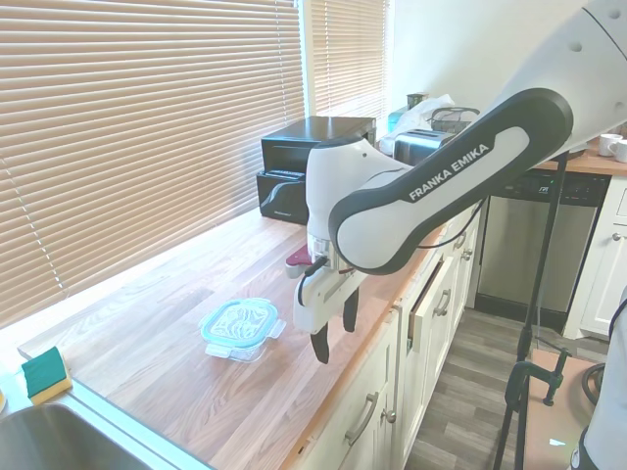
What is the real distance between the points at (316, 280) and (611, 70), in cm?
37.6
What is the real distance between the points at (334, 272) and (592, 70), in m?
0.36
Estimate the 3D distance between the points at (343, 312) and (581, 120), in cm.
46.0
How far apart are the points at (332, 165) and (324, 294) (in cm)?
18.1
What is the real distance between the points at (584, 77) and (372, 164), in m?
0.23
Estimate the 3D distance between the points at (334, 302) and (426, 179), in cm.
26.8
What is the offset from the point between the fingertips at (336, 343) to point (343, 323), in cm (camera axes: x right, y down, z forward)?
1.4, -2.7, 2.9
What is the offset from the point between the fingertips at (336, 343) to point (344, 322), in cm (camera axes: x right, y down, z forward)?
1.6, -2.9, 2.6
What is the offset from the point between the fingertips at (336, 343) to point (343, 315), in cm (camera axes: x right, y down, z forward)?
1.3, -4.3, 2.1
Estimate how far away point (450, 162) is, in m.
0.36
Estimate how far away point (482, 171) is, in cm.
35.1
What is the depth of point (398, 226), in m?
0.39
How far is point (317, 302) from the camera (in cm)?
52.9
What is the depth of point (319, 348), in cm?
61.3
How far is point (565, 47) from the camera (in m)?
0.33
